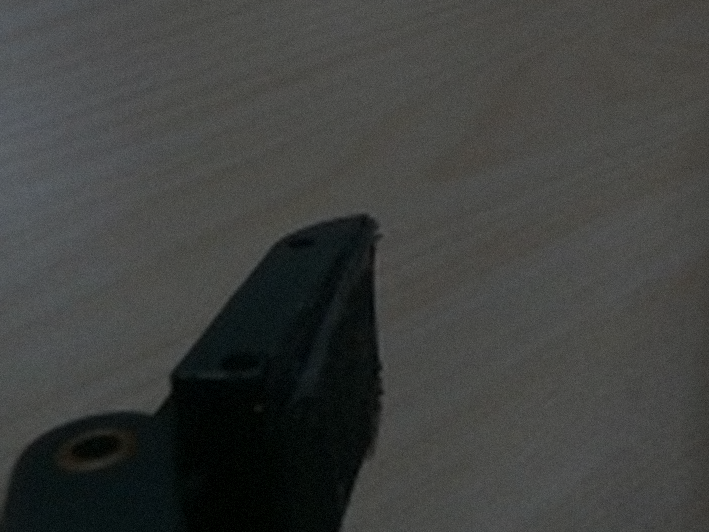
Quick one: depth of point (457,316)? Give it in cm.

About 17.3 centimetres.

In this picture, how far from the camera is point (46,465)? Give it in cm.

About 7.0 centimetres.

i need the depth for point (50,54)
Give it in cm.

About 23.7 centimetres.

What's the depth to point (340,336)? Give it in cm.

About 8.5 centimetres.

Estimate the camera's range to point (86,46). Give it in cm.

About 24.0 centimetres.

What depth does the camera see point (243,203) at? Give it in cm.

About 19.7 centimetres.

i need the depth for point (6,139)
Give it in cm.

About 21.5 centimetres.

